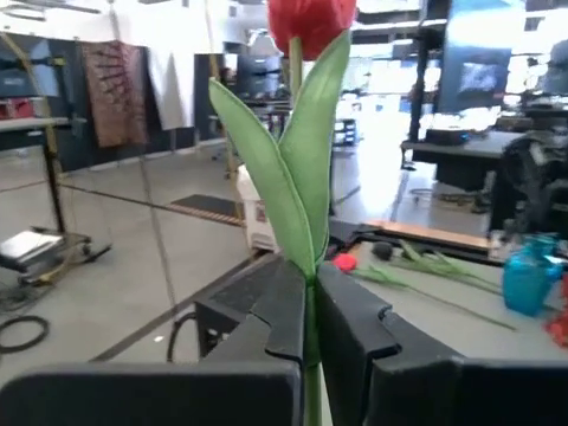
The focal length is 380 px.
Operator: I'd like the distance from the camera to the point at (160, 341). [meters]
Robot: 1.91 metres, roughly.
Operator: the camera and the point at (149, 44) more than 11 metres apart? Reply YES or NO.
Robot: NO.
Operator: Does the point at (50, 193) or the point at (140, 200) sit farther from the camera?
Robot: The point at (140, 200), by depth.
Operator: Camera-wise, the point at (34, 314) or the point at (200, 231), which is closer?
Robot: The point at (34, 314) is nearer the lens.
